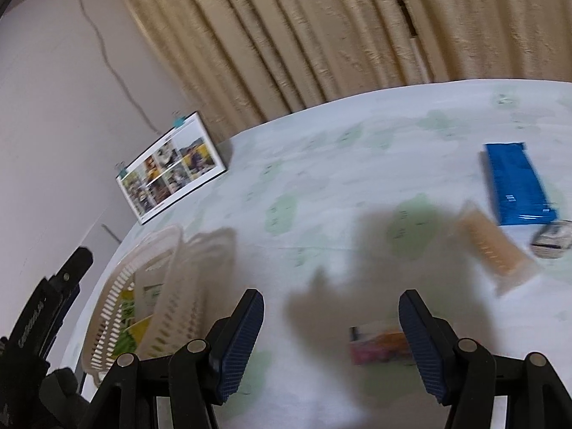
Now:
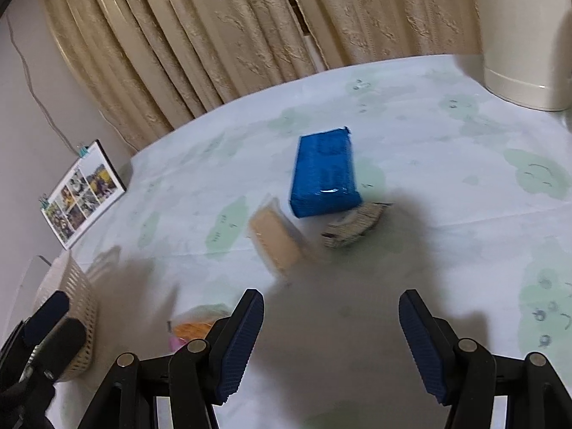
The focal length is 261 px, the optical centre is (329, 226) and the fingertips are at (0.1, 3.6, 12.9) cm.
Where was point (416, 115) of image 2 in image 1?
[568, 141]
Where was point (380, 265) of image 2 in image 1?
out of view
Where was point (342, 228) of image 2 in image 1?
[560, 240]
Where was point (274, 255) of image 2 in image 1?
[505, 260]
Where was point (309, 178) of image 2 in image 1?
[514, 187]
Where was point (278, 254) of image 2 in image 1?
[509, 259]
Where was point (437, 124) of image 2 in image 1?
out of view
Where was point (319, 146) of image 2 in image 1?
[510, 157]
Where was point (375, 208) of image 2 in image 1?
out of view
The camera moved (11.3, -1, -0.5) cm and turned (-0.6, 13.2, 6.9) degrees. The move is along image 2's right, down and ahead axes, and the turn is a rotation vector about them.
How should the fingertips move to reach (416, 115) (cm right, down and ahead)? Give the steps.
Match in image 1: (568, 141)
Lens distortion: too large to triangulate
Estimated depth ≈ 24.5 cm
Right of the camera ≈ 9.1 cm
Down from the camera ≈ -11.6 cm
Offset = (right, down, depth) − fingertips = (9.1, -11.6, 24.5) − (0.1, 3.6, 12.9) = (9.0, -15.2, 11.6) cm
Would closing now pinch that exact spot? no
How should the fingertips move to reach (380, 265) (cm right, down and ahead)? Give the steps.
Match in image 1: out of view, so can't triangulate
Estimated depth ≈ 15.2 cm
Right of the camera = (x − centre x) × depth ÷ focal length = (380 − 329) × 15.2 ÷ 261 = 3.0 cm
Down from the camera = (y − centre y) × depth ÷ focal length = (265 − 226) × 15.2 ÷ 261 = 2.3 cm
Offset = (right, down, depth) − fingertips = (3.0, 2.3, 15.2) − (0.1, 3.6, 12.9) = (2.9, -1.3, 2.3) cm
Would closing now pinch that exact spot? no
